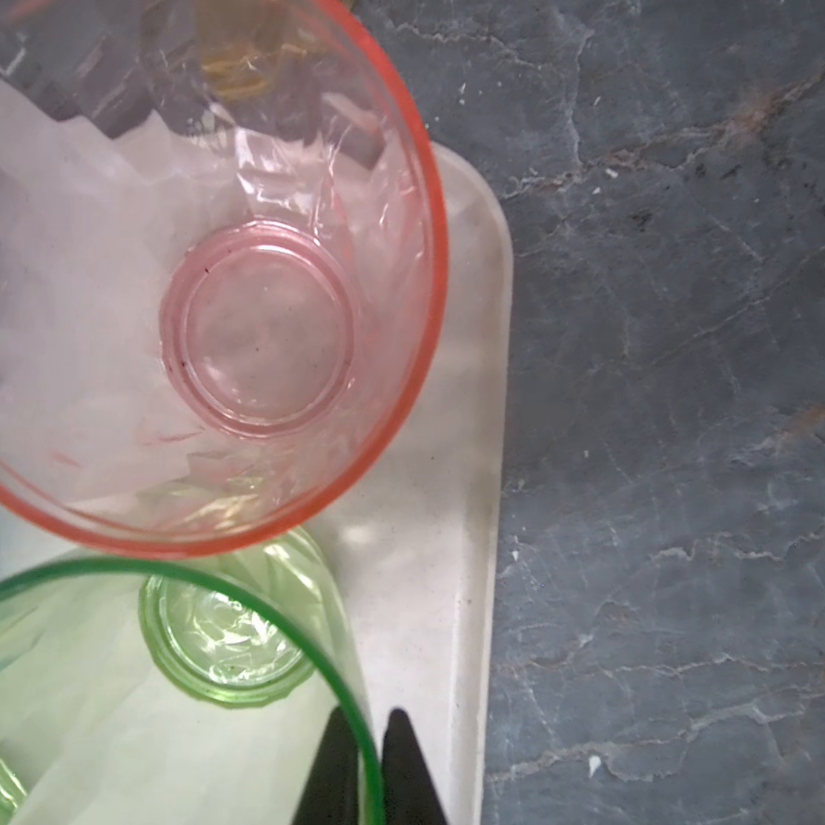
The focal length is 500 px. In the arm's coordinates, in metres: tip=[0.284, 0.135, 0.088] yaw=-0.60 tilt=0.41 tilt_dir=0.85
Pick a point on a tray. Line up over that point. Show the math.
Tray: pixel (405, 535)
Spot straight below the gripper: (380, 730)
Offset right in the image ≈ 0.013 m
Offset up in the image ≈ 0.017 m
Image right, in the arm's axes = (cos(yaw), sin(yaw)) = (cos(-0.60), sin(-0.60)) = (0.825, -0.565)
Image up, in the arm's axes = (-sin(yaw), cos(yaw)) = (0.565, 0.825)
Move = offset right × image right + offset up × image up = 0.013 × (0.825, -0.565) + 0.017 × (0.565, 0.825) = (0.020, 0.007) m
New position = tip + move = (0.284, 0.135) + (0.020, 0.007) = (0.304, 0.142) m
Distance to move = √(0.020² + 0.007²) = 0.021 m
Lined up before the move (within 0.02 m)? 0.021 ≥ 0.02, so no
